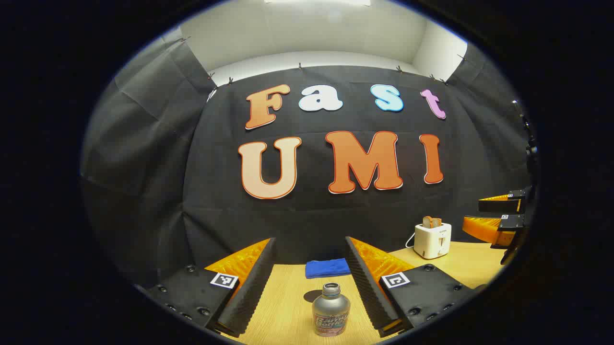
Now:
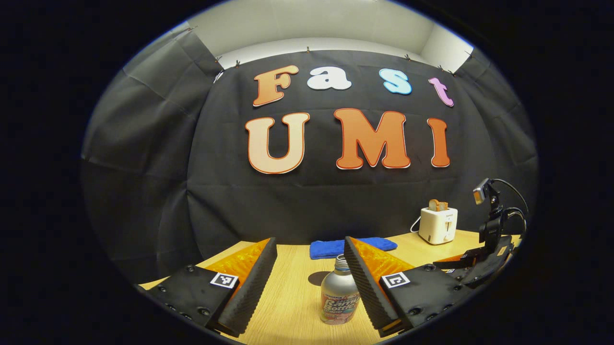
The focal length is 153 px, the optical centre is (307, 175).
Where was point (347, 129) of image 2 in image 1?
[338, 153]
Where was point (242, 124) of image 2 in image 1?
[235, 148]
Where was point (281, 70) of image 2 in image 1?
[273, 90]
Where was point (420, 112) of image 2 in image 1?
[412, 129]
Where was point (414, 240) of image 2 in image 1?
[409, 255]
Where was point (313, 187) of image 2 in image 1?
[307, 211]
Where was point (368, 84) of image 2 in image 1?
[359, 102]
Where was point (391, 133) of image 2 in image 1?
[383, 155]
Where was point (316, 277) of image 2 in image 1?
[311, 296]
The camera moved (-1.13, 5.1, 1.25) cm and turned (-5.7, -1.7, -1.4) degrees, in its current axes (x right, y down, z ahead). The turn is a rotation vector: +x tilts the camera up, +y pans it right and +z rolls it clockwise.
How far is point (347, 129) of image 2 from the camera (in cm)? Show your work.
In image 1: (338, 153)
Lens distortion: too large to triangulate
Depth ≈ 57.3 cm
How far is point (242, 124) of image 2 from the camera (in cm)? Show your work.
In image 1: (235, 148)
Lens distortion: too large to triangulate
Depth ≈ 63.9 cm
